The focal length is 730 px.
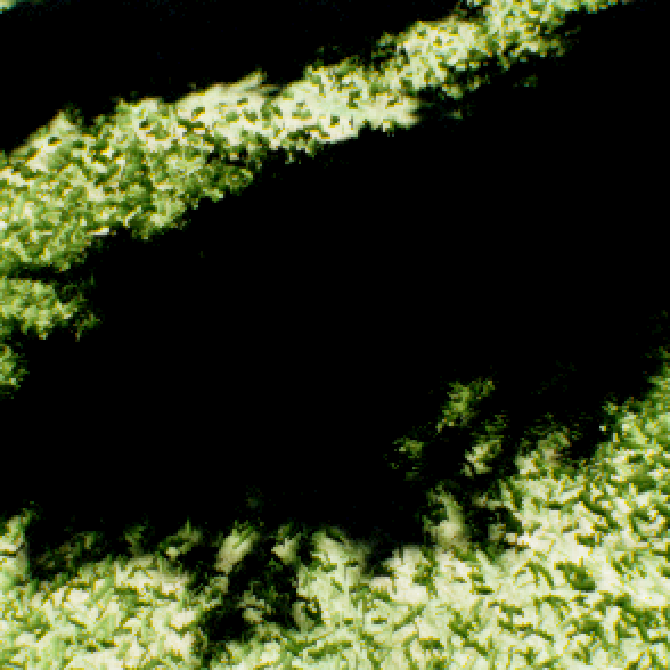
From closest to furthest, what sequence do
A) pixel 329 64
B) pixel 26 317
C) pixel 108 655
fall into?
pixel 108 655 → pixel 26 317 → pixel 329 64

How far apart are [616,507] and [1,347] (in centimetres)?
360

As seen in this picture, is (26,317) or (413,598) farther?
(26,317)

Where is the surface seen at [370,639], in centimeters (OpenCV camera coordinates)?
(15, 137, 320)

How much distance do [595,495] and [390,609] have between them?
3.94 ft

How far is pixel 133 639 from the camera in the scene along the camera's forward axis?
10.6 feet

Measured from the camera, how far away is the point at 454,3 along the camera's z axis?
7.32m

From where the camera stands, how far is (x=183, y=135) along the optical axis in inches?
232

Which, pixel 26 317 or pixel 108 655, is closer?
pixel 108 655

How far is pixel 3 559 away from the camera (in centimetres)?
346

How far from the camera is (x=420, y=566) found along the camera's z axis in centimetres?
339

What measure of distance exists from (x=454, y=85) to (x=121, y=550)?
481 cm

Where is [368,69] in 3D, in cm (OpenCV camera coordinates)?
(27, -234, 672)

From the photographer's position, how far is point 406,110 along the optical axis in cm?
628

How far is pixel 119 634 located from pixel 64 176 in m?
3.63

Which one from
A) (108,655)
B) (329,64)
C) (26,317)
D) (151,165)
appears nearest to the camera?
(108,655)

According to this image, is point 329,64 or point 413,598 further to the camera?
point 329,64

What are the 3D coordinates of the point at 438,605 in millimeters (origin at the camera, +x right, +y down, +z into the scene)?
(468, 1248, 3298)

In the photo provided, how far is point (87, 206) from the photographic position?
5.29 m

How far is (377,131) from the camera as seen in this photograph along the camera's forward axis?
5.98 m

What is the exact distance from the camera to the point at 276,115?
19.9ft

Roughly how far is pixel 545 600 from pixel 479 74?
4763 mm

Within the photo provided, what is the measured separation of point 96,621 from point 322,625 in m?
1.06
